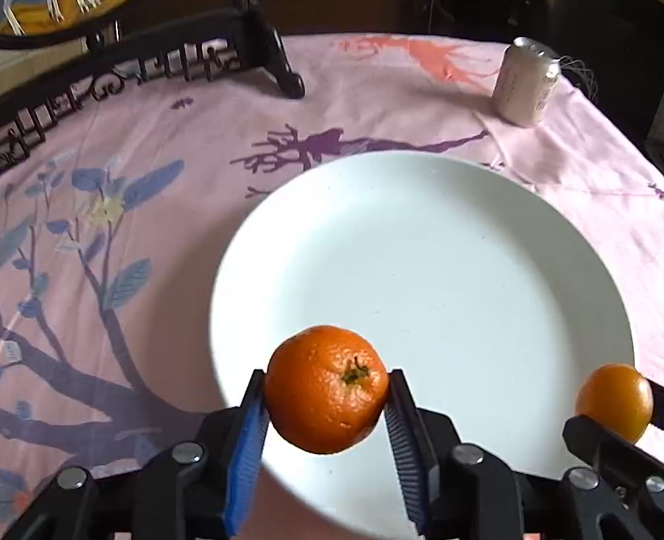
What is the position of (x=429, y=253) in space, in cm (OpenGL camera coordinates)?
(6.5, 1.1, -26.0)

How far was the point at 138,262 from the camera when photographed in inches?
9.87

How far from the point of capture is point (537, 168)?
0.33 meters

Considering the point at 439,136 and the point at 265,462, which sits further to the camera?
the point at 439,136

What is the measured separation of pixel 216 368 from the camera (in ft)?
0.57

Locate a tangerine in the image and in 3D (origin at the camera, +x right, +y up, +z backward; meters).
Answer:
(325, 388), at (-0.002, -0.032, -0.102)

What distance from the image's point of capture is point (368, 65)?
44.5 centimetres

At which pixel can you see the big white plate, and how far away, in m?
[453, 258], 0.258 m

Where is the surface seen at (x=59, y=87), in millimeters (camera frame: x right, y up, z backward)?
(-274, 186, -296)

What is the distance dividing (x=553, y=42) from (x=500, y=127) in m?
1.96

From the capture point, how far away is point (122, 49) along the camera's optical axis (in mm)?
310

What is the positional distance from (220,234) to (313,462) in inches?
6.45

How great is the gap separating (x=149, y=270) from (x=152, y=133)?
0.18 meters

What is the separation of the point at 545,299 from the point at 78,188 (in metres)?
0.39

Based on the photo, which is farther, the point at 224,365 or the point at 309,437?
the point at 224,365

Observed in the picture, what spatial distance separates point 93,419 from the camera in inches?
7.31

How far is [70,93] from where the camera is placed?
311mm

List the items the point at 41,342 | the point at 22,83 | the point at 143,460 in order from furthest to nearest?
the point at 22,83 → the point at 41,342 → the point at 143,460

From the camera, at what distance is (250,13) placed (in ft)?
1.16
